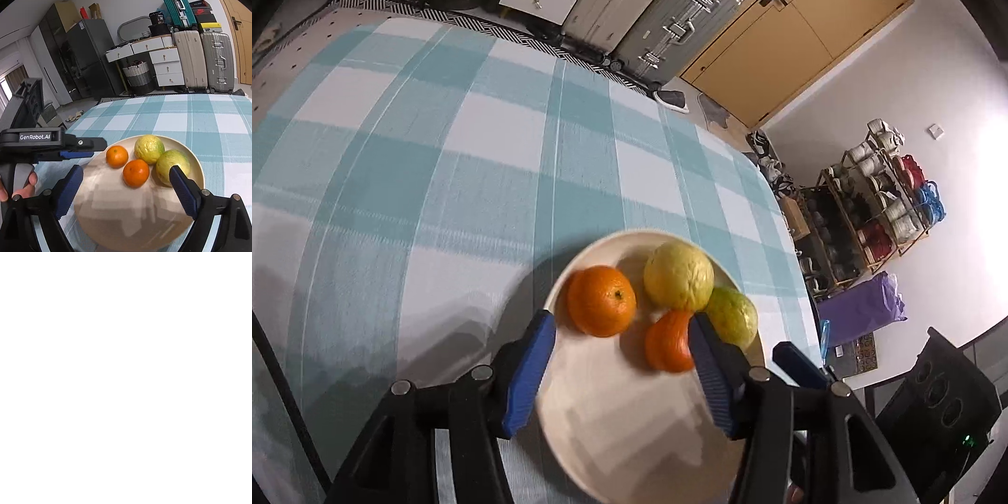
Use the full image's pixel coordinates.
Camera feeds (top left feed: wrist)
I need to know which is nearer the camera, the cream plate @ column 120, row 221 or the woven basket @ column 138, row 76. It looks like the cream plate is nearer.
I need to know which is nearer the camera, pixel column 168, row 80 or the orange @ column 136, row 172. It looks like the orange @ column 136, row 172 is nearer.
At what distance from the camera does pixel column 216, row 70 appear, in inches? Depth: 41.9 in.
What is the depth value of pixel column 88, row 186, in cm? 20.2 cm.
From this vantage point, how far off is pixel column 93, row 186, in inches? It's about 8.1 in away.
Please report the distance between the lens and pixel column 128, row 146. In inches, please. 10.0 in from the camera.
